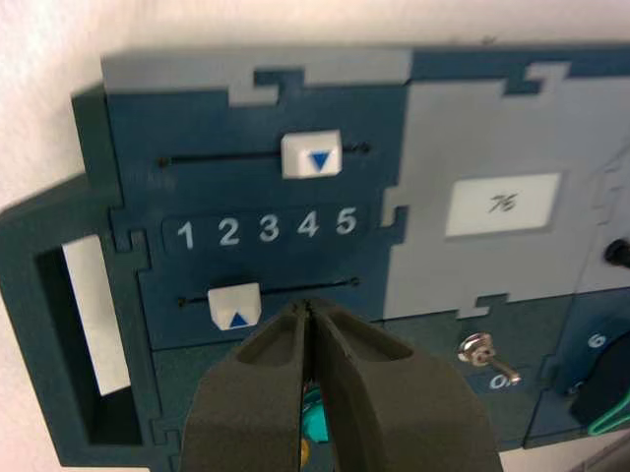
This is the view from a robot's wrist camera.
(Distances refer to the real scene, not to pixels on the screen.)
Q: I'd like to know the distance between point (x=472, y=202) and point (x=559, y=367).
A: ~12 centimeters
Q: please estimate depth for the white bottom slider
A: ~15 centimeters
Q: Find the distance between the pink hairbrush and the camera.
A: no pink hairbrush in view
